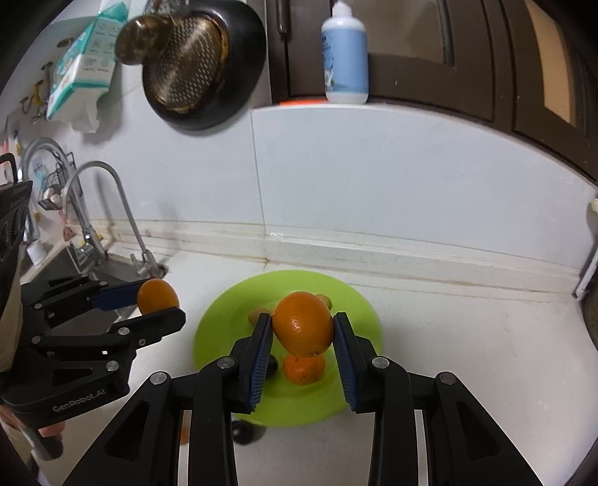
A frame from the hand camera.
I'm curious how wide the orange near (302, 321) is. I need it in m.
Somewhere near 0.029 metres.
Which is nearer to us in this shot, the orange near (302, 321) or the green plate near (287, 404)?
The nearer one is the orange.
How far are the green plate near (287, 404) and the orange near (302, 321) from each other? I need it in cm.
About 14.1 centimetres, straight-line.
